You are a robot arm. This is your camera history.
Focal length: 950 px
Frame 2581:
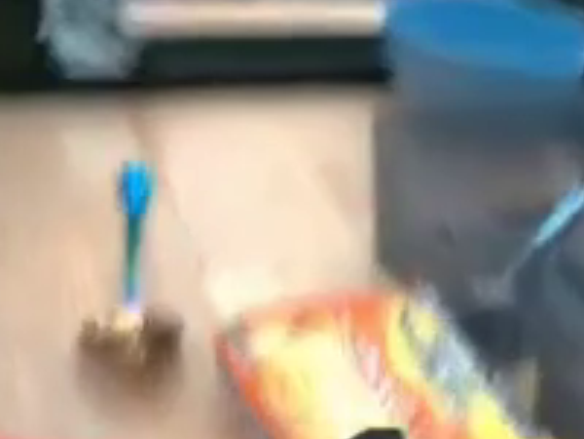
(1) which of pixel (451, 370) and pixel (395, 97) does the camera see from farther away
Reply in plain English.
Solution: I'd go with pixel (395, 97).
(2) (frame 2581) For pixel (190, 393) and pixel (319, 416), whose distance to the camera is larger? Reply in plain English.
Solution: I think pixel (190, 393).
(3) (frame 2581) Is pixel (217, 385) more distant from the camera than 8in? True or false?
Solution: True
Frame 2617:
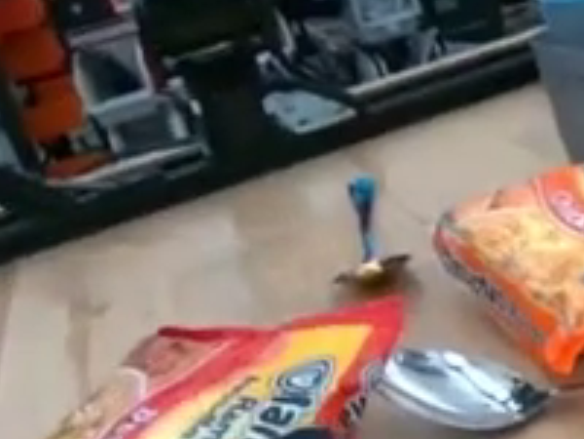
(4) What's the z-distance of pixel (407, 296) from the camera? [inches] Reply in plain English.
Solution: I'd say 18in.
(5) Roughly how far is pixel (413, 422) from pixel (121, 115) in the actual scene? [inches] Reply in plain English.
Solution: ~87in
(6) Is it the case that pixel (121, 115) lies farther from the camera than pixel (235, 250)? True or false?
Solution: True
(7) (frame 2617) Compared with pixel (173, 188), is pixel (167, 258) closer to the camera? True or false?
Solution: True
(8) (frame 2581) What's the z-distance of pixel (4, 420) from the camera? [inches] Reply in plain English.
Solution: It's roughly 16in from the lens.
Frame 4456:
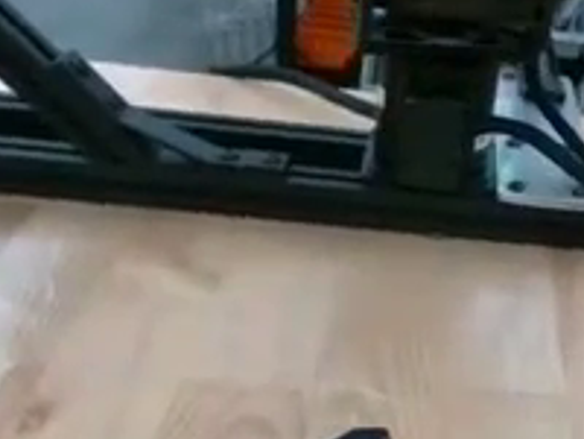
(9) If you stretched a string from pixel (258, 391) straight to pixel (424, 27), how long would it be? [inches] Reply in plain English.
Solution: Somewhere around 7in.
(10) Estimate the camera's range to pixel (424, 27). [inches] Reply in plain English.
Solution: Close to 16in.
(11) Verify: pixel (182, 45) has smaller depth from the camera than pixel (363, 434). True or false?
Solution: False
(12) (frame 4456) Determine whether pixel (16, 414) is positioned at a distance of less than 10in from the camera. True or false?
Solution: False
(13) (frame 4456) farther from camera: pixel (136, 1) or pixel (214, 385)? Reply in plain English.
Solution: The farther one is pixel (136, 1).
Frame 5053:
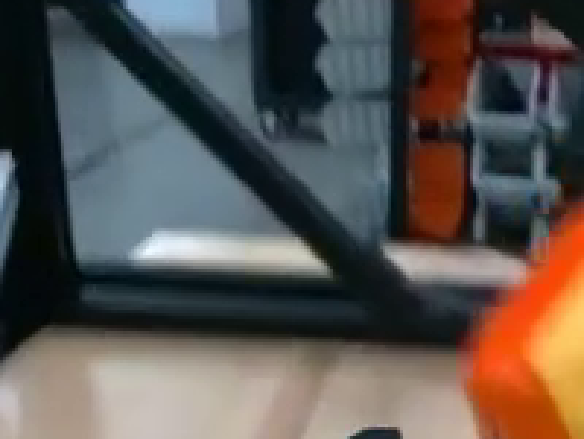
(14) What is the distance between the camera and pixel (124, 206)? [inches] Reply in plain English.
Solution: It's roughly 135in from the lens.
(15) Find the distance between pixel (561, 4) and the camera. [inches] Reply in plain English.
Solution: About 8in from the camera.
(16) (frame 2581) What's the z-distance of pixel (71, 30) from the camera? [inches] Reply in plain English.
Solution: 27in.
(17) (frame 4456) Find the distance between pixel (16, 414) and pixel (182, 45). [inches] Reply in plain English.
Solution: Somewhere around 107in.
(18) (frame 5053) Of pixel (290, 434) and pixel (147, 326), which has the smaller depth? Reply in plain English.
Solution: Pixel (290, 434) is closer to the camera.
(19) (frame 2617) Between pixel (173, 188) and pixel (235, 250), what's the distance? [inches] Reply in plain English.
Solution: Somewhere around 5in.
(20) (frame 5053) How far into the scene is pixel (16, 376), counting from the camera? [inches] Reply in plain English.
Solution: Pixel (16, 376) sits about 22in away.
